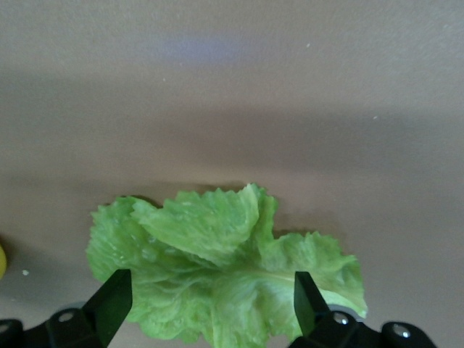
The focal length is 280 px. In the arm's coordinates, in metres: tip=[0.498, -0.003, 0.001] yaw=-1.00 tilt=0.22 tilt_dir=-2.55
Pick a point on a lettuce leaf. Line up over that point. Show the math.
Lettuce leaf: at (206, 261)
Where the gripper would land: (215, 277)
Gap right in the image: about -0.005 m
Gap up in the image: about 0.013 m
Image right, in the arm's axes = (cos(yaw), sin(yaw)) = (cos(-1.00), sin(-1.00)) = (0.540, -0.841)
Image up, in the arm's axes = (-sin(yaw), cos(yaw)) = (0.841, 0.540)
Move = gap right * image right + gap up * image up = -0.005 * (0.540, -0.841) + 0.013 * (0.841, 0.540) = (0.008, 0.011) m
New position = tip + move = (0.498, -0.003) + (0.008, 0.011) = (0.506, 0.008) m
Length of the move = sqrt(0.008^2 + 0.011^2) = 0.014 m
Lined up before moving (within 0.02 m)? 0.014 < 0.02, so yes
